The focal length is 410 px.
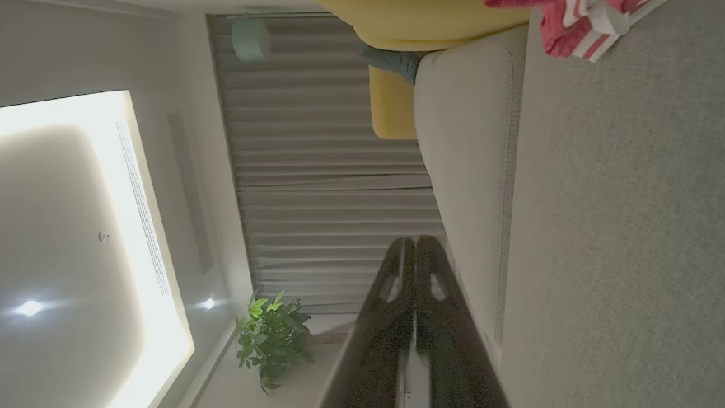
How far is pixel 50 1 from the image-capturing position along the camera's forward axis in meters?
2.301

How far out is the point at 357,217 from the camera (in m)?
4.096

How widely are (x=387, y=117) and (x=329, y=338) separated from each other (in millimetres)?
2177

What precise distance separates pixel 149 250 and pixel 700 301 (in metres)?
3.772

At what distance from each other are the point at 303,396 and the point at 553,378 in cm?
354.9

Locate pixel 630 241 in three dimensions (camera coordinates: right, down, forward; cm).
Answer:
(13.2, 1.9, 18.5)

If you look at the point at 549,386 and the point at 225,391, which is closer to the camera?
the point at 549,386

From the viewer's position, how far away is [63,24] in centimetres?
251.3

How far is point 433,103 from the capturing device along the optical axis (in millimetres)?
1364

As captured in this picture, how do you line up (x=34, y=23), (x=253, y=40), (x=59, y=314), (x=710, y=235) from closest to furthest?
(x=710, y=235)
(x=34, y=23)
(x=59, y=314)
(x=253, y=40)

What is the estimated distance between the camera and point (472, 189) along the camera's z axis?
2.356ft

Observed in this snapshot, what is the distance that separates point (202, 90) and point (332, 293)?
232.1 cm

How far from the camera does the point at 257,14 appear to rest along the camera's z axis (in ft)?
11.345

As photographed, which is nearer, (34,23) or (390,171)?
(34,23)

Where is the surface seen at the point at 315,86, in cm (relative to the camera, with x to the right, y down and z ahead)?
(-40.4, -104.9, 373.6)

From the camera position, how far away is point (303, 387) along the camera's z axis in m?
3.531

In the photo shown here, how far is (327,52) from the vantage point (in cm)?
363.4

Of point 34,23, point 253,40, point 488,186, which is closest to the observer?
point 488,186

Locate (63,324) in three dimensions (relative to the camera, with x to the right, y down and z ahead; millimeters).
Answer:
(-1809, 735, 2628)

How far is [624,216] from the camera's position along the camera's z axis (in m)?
0.189

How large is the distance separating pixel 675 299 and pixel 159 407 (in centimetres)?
393.5

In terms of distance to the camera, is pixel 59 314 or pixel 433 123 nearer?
pixel 433 123

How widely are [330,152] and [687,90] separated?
12.528 ft
